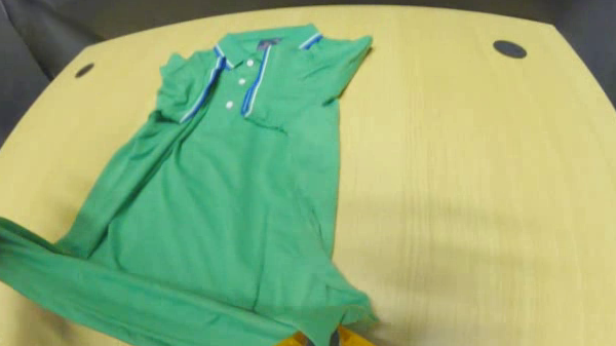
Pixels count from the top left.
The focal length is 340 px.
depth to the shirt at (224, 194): 0.305 m
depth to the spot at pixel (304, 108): 0.365 m
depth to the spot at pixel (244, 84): 0.419 m
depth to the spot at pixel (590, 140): 0.277 m
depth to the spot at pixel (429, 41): 0.431 m
